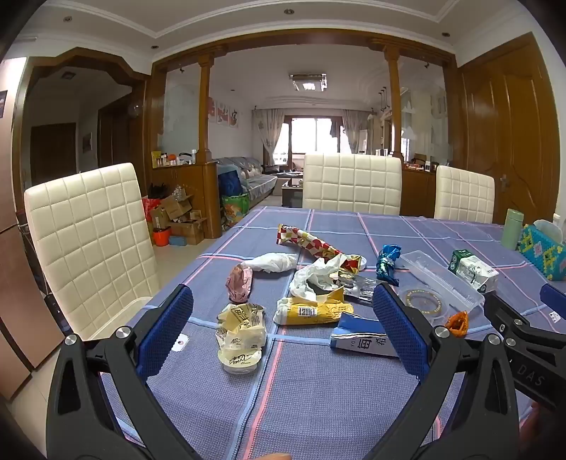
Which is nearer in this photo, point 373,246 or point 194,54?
point 373,246

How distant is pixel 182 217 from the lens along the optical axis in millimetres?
2264

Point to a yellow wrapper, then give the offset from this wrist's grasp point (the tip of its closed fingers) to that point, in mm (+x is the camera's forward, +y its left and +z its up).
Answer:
(311, 311), offset (95, -32, -58)

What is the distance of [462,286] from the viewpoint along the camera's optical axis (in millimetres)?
250

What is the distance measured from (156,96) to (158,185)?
47.00 inches

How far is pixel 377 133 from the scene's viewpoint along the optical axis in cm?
440.4

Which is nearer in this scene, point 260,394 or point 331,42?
point 260,394

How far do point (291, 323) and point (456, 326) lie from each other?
0.211m

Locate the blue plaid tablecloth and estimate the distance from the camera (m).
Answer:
[311,396], 0.142 m

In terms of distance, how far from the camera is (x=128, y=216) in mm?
537

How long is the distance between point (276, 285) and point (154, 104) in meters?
2.882

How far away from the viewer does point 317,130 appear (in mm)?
4808

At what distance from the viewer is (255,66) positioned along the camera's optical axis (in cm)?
298.5

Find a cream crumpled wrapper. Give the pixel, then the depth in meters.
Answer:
(242, 336), 0.181 meters

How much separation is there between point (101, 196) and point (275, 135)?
16.442 feet

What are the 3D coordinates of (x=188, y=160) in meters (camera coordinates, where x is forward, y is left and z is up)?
(2.369, 1.131, 0.805)

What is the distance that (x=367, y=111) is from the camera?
15.052ft

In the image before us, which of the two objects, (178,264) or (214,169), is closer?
(178,264)

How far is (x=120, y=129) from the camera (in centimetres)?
233.3

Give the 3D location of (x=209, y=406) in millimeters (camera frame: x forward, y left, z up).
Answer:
(127, 60, -147)
